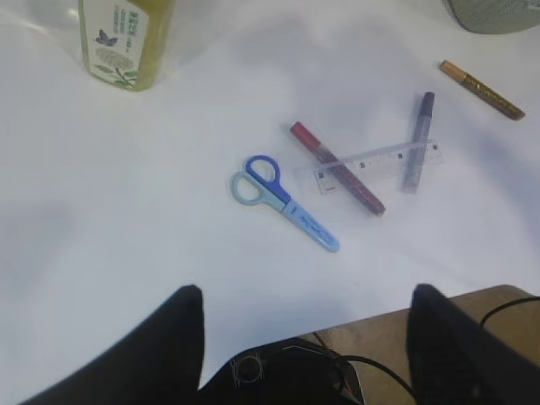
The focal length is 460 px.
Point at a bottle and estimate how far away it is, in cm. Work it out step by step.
Location: (125, 20)
Endpoints: (81, 38), (166, 38)
Apparent span = 166 - 81 = 85 px
Actual span ≈ 6.3 cm
Distance = focal length · actual span / apparent span = 460 · 6.3 / 85 = 34.1 cm
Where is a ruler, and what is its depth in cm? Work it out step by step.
Location: (388, 161)
Endpoints: (374, 150), (381, 178)
Apparent span = √((381 - 374)² + (178 - 150)²) = 29 px
Actual span ≈ 3.2 cm
Distance = focal length · actual span / apparent span = 460 · 3.2 / 29 = 50.8 cm
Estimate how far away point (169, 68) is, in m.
0.43
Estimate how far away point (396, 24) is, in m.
0.56
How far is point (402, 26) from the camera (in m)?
0.56
